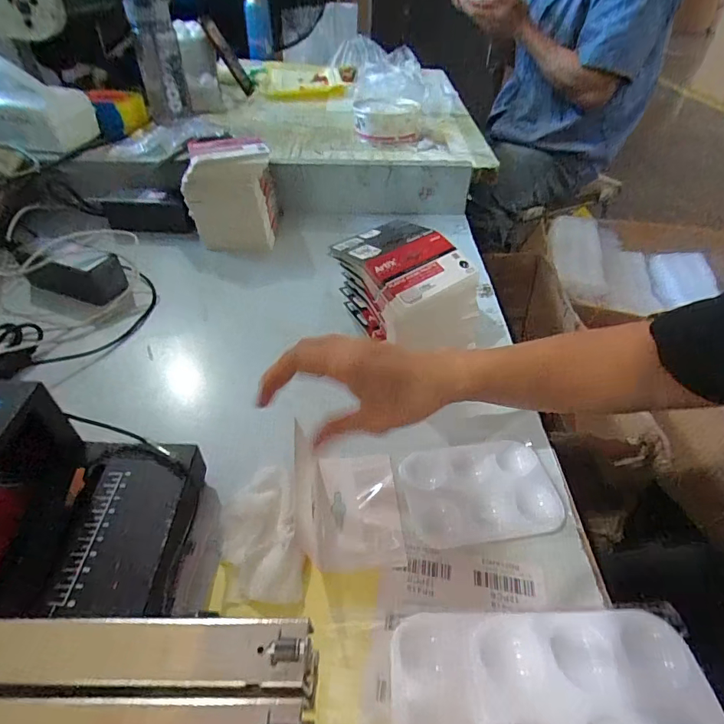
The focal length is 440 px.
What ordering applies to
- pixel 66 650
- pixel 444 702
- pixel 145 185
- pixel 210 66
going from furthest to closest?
1. pixel 210 66
2. pixel 145 185
3. pixel 444 702
4. pixel 66 650

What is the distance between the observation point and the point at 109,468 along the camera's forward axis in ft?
1.09

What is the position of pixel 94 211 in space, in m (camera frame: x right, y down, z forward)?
(-0.429, -0.241, 0.701)

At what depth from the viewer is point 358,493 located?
14.35 inches

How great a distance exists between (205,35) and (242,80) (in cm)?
11.4

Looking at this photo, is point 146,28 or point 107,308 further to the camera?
point 146,28

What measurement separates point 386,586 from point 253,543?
0.337 feet

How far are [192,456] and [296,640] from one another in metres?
0.19

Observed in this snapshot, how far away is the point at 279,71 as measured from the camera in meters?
1.07

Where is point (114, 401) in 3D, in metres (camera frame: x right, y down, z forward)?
(-0.265, 0.042, 0.467)

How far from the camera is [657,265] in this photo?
112.4 centimetres

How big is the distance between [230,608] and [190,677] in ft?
0.41

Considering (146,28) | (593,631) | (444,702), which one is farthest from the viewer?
(146,28)

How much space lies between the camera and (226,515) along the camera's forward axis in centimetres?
34.3

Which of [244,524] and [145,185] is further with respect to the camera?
[145,185]

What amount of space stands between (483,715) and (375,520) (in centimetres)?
14.5

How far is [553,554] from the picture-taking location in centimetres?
33.5

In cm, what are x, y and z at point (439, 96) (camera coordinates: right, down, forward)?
(16.3, -55.6, 92.2)

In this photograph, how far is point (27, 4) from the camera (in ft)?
2.30

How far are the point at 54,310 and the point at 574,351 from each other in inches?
22.73

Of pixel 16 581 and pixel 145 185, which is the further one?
pixel 145 185

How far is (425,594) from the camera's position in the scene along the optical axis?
1.029ft

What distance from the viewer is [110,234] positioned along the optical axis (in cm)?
59.1
